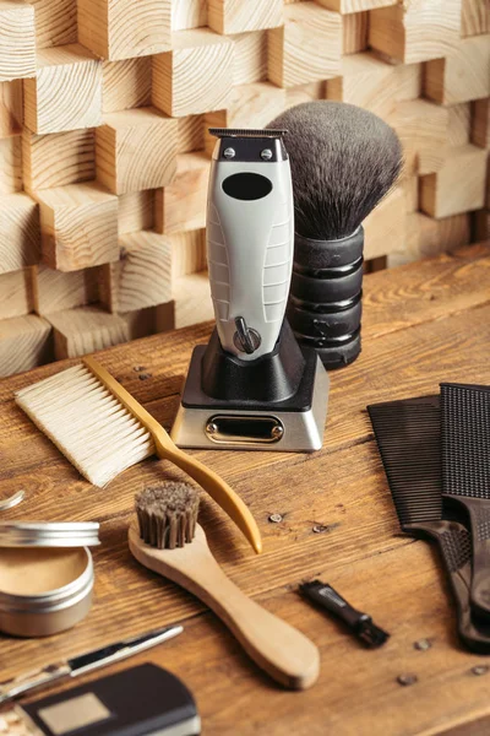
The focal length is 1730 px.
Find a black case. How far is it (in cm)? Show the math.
Pixel: (130, 704)
Opposite edges: (22, 708), (194, 702)
Size in pixels = √((194 - 22)² + (708 - 702)²) = 172 px
Physical size ≈ 8.0 cm
Depth = focal length × physical size / size in pixels = 1730 × 8.0 / 172 = 80.5 cm
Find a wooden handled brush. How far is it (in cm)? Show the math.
Pixel: (116, 433)
Opposite edges: (28, 387), (261, 541)
Size in pixels = √((261 - 28)² + (541 - 387)²) = 279 px
Physical size ≈ 16.4 cm
Depth = focal length × physical size / size in pixels = 1730 × 16.4 / 279 = 101.7 cm
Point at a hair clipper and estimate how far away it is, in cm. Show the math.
Pixel: (252, 313)
Opposite edges: (250, 131), (252, 448)
Size in pixels = √((252 - 250)² + (448 - 131)²) = 317 px
Physical size ≈ 18.1 cm
Depth = focal length × physical size / size in pixels = 1730 × 18.1 / 317 = 98.8 cm
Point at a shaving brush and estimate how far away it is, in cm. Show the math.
Pixel: (333, 216)
Opposite edges: (326, 366), (341, 103)
Size in pixels = √((341 - 326)² + (366 - 103)²) = 263 px
Physical size ≈ 15.8 cm
Depth = focal length × physical size / size in pixels = 1730 × 15.8 / 263 = 103.9 cm
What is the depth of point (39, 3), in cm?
106.3
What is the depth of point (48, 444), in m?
1.023
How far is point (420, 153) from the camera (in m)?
1.248
